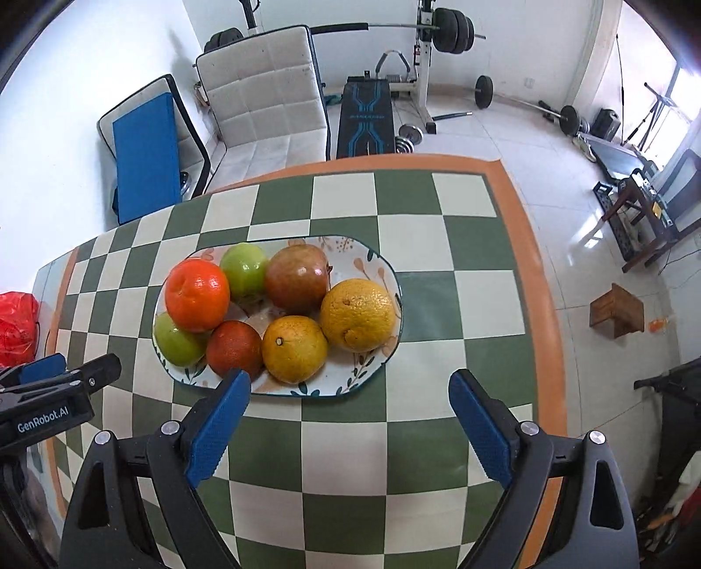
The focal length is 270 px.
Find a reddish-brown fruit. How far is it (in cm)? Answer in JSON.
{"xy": [297, 277], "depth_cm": 21.8}
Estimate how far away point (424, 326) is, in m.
0.257
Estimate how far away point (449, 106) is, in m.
1.530
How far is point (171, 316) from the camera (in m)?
0.197
